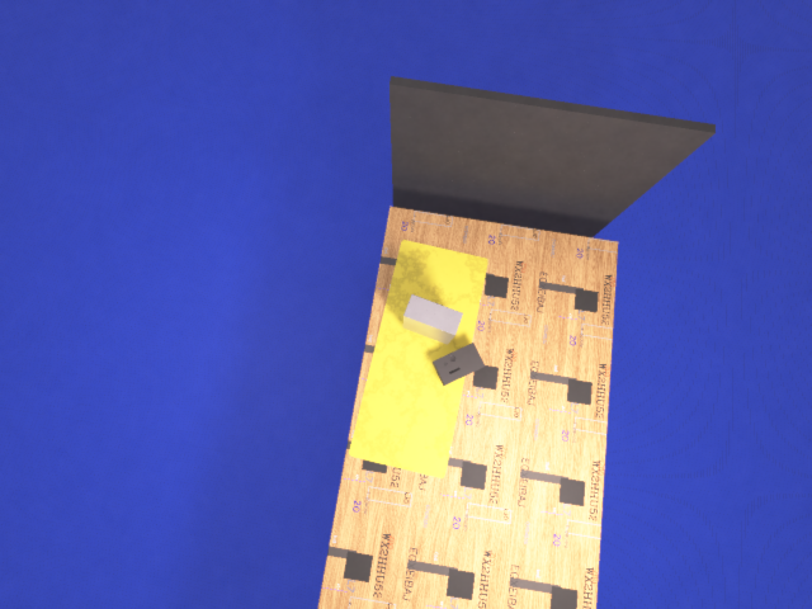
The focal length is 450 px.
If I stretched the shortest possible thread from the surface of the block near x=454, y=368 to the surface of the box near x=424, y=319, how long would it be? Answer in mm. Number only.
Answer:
25
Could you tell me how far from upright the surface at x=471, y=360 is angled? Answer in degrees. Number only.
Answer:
90
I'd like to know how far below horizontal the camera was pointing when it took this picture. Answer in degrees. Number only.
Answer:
78
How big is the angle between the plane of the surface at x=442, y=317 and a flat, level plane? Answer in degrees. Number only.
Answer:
0
